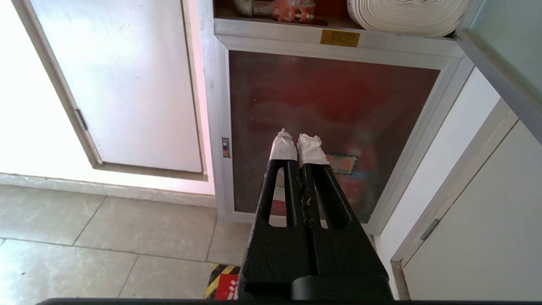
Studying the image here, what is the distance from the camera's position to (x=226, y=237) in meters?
1.30

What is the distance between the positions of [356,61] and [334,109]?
0.512 ft

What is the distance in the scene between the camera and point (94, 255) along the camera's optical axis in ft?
3.95

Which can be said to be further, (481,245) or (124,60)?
(124,60)

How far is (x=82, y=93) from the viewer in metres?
1.12

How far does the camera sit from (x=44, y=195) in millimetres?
1422

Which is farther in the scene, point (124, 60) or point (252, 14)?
point (124, 60)

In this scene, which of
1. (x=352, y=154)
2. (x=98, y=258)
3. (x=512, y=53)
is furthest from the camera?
(x=98, y=258)

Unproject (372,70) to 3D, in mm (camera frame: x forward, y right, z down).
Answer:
(739, 273, -221)

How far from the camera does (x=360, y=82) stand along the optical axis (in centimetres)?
76.4

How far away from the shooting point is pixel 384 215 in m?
1.11

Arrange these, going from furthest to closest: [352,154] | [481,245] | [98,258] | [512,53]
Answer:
[98,258] → [352,154] → [481,245] → [512,53]

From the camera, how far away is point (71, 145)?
1.27 meters

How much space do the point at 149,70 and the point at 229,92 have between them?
41.7 cm

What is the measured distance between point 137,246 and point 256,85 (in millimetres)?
963

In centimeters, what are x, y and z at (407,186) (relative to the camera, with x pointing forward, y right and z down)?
(99.3, 49.8, 12.2)

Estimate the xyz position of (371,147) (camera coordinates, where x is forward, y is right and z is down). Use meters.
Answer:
(0.904, 0.330, -0.017)

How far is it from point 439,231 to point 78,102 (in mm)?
1438

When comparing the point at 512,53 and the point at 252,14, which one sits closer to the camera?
the point at 512,53

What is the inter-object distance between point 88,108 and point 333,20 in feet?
3.42

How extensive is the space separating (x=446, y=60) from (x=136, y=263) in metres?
1.36

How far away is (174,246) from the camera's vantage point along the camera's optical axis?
1279 millimetres

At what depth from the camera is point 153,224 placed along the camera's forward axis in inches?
53.42
